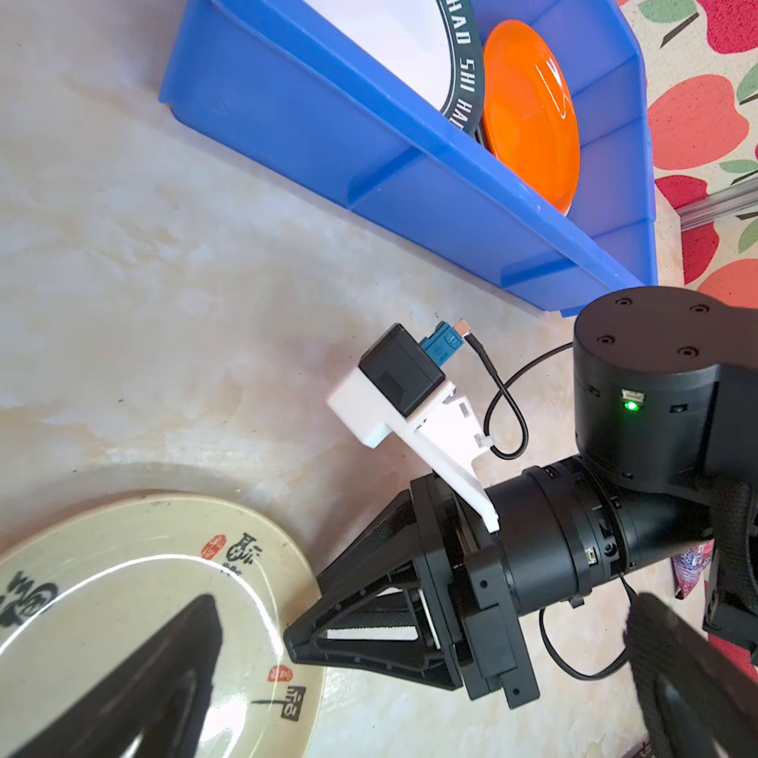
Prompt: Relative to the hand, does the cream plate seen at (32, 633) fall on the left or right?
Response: left

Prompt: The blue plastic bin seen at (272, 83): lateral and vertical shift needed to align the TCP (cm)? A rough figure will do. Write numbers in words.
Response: left by six centimetres, then up by eleven centimetres

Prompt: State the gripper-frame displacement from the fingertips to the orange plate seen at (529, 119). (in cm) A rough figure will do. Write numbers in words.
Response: right by ten centimetres, then up by eleven centimetres, then forward by thirty-eight centimetres

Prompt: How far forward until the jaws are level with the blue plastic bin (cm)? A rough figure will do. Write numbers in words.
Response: fourteen centimetres

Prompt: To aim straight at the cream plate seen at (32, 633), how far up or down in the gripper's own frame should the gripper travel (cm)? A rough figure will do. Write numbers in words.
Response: down by six centimetres

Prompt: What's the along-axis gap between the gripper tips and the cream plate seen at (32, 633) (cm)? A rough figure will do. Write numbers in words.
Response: four centimetres

